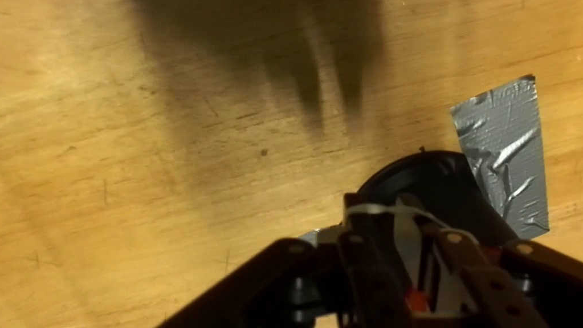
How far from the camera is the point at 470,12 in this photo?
20.6 cm

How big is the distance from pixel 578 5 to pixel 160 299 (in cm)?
30.0

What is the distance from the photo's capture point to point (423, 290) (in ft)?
0.433

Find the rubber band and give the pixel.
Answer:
[376, 209]

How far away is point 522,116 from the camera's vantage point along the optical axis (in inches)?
9.40

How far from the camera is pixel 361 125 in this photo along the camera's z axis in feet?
0.761

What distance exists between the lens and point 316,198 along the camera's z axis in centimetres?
25.4

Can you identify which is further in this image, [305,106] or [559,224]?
[559,224]

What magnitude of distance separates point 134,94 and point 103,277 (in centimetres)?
12.7

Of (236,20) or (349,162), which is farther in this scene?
(349,162)

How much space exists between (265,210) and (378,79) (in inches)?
4.01

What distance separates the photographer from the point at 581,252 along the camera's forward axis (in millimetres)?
302

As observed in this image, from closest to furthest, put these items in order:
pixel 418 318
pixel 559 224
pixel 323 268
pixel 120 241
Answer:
pixel 418 318 → pixel 323 268 → pixel 120 241 → pixel 559 224

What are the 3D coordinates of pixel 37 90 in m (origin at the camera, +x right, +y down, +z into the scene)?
(-0.122, -0.035, 0.206)

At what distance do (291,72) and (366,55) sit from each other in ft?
0.128

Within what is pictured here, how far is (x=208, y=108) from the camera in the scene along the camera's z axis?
218 millimetres

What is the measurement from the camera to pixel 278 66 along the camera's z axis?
21.1 centimetres

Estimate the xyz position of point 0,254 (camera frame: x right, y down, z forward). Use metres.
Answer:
(-0.171, 0.053, 0.252)
